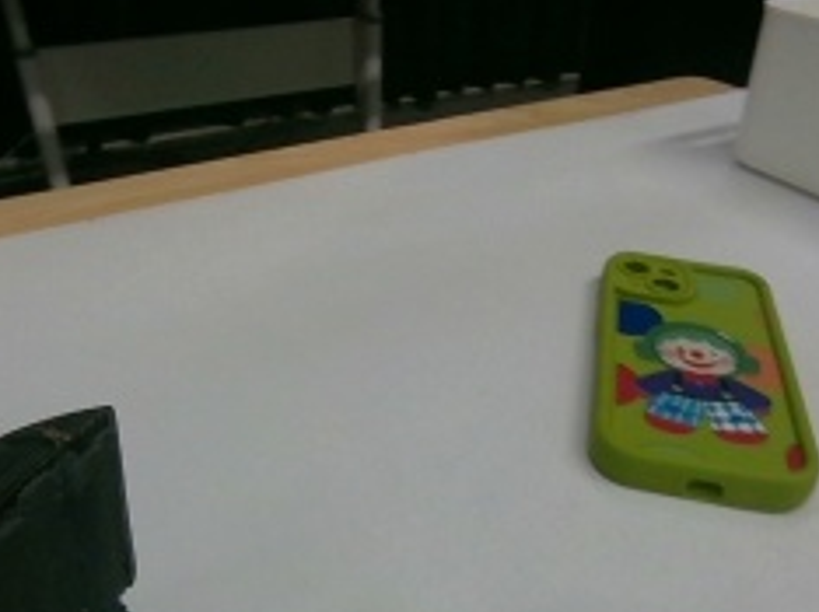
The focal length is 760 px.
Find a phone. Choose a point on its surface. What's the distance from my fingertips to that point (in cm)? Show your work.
Where the fingertips would meet: pixel (495, 463), depth ~ 11.4 cm
Phone: pixel (701, 428), depth ~ 26.5 cm
Forward = object depth - fingertip depth = 26.5 - 11.4 = 15.1 cm
Right of the fingertips ~ 8.5 cm
Down from the fingertips ~ -0.2 cm
Straight-line distance = sqrt(forward**2 + right**2 + down**2) = sqrt(15.1**2 + 8.5**2 + (-0.2)**2) = 17.3 cm
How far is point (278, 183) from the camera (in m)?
0.44
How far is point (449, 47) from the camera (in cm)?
241.7
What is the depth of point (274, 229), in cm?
39.3
